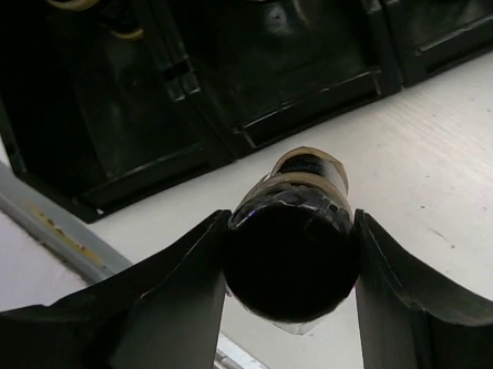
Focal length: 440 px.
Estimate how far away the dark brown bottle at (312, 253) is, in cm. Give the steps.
True size ≈ 4.3 cm
Edge pixels: (247, 193), (351, 289)
Size in the image = √((351 - 247)² + (289 - 193)²) = 142 px
Distance from the camera = focal length · true size / size in the image = 440 · 4.3 / 142 = 13.3 cm
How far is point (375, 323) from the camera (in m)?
0.096
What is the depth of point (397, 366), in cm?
7.3
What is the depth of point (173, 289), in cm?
8.3
